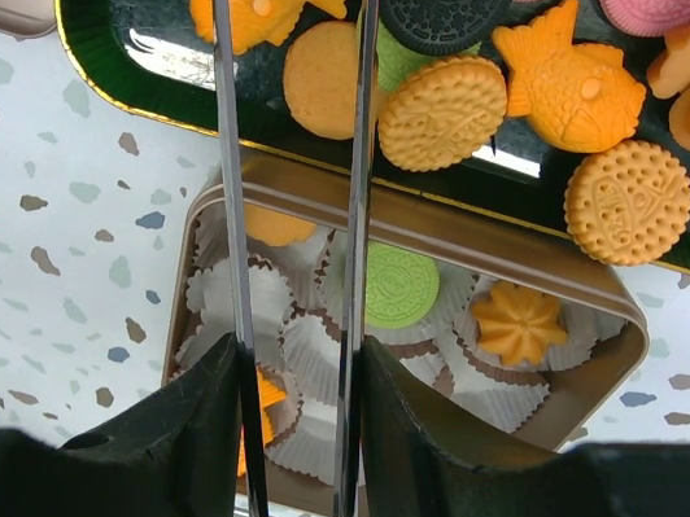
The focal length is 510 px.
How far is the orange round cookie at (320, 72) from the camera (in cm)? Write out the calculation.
Actual size ≈ 4.0 cm
Opposite edges: (320, 23), (320, 136)
Apparent size = 136 - 23 = 113 px
Distance = focal length * actual size / apparent size = 510 * 4.0 / 113 = 18.1 cm
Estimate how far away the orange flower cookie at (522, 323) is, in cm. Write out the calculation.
Actual size ≈ 3.9 cm
Opposite edges: (476, 323), (562, 323)
Apparent size = 562 - 476 = 86 px
Distance = focal length * actual size / apparent size = 510 * 3.9 / 86 = 23.1 cm
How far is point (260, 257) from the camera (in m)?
0.233
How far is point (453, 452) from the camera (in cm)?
6.7
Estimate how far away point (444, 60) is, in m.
0.170
